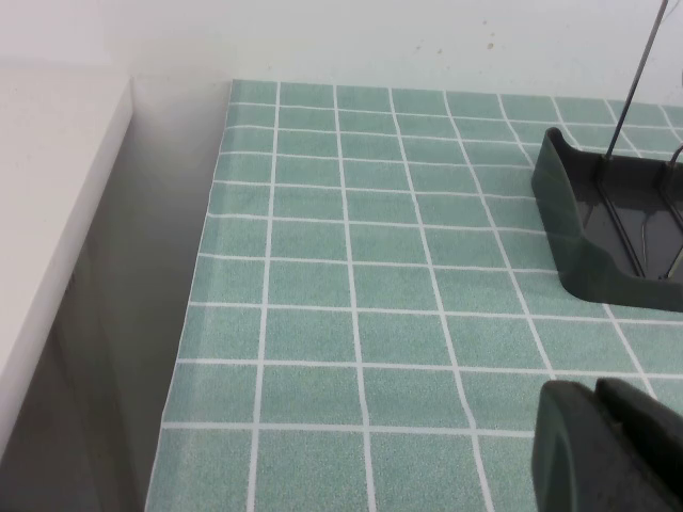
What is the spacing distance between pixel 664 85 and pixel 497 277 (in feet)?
1.179

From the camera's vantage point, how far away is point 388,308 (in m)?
0.369

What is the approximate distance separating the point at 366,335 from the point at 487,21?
361 millimetres

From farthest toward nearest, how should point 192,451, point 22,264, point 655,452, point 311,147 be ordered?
1. point 311,147
2. point 22,264
3. point 192,451
4. point 655,452

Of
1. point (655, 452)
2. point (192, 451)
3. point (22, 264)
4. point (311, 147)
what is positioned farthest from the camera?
point (311, 147)

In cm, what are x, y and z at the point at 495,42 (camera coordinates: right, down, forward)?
(14.3, -20.2, 58.9)

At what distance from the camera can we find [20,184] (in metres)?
0.437

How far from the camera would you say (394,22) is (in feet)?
1.879

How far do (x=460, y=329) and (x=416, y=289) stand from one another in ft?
0.125

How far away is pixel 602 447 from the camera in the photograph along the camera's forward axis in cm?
8.6

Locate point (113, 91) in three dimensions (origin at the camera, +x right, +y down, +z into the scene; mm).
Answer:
(-193, -150, 560)

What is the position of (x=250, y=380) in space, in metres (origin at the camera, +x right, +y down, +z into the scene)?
(-0.043, 0.057, 0.318)

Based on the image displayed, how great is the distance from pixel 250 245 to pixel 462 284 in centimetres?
13.4

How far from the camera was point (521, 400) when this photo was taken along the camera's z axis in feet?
1.064

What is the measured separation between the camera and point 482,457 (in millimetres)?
296

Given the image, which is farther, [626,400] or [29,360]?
[29,360]

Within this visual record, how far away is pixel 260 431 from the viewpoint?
0.295 metres

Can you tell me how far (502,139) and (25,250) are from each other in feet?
1.240

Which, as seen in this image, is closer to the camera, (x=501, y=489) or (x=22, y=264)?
(x=501, y=489)

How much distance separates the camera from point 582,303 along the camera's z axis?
38.8 centimetres

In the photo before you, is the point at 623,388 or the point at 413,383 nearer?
the point at 623,388

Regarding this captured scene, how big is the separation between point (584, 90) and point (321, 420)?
1.538ft

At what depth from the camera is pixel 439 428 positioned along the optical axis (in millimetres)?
306
